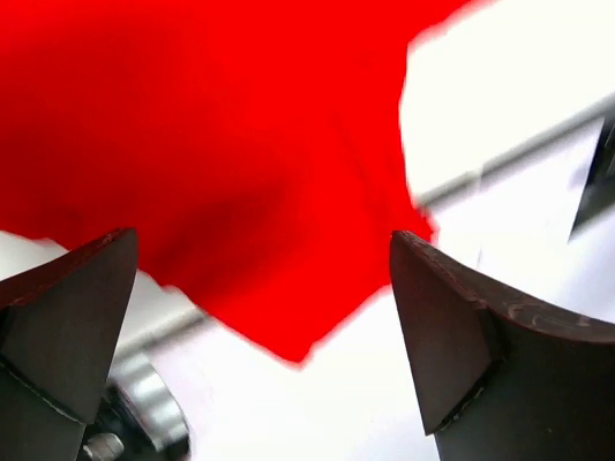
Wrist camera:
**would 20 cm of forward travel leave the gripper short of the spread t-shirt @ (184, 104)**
No.

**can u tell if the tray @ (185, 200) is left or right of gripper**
Not visible.

